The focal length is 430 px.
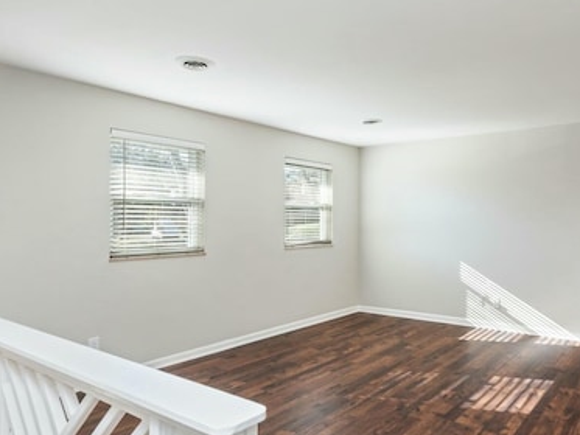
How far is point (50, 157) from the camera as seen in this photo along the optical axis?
3462mm

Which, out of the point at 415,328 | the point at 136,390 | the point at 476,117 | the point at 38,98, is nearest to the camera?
the point at 136,390

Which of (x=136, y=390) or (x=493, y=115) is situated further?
(x=493, y=115)

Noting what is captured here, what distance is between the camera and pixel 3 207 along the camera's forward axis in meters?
3.26

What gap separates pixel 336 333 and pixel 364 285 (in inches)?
49.5

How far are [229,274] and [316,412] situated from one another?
192 cm

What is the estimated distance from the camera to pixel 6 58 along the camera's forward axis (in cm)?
316

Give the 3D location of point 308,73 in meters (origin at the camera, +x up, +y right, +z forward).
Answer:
(1.01, 0.16, 3.09)

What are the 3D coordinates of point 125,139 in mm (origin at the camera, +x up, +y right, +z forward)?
(639, -1292, 3857)

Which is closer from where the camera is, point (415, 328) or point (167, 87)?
point (167, 87)

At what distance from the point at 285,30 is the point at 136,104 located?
6.31ft

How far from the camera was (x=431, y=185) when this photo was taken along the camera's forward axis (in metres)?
5.31

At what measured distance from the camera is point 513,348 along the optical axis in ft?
13.1

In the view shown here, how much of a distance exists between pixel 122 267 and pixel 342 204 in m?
2.96

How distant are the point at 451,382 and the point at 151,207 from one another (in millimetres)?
2908

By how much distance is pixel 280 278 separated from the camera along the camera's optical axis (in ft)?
16.5

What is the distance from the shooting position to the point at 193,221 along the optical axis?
4.29 m

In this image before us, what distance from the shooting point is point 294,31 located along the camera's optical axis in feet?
8.00

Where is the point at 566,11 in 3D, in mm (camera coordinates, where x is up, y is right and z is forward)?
(1033, 1382, 1948)

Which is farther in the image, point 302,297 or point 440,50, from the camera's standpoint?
point 302,297

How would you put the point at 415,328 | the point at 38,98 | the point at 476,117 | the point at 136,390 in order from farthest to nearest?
1. the point at 415,328
2. the point at 476,117
3. the point at 38,98
4. the point at 136,390

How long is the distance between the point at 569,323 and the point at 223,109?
4.18 metres

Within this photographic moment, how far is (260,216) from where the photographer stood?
4816 millimetres
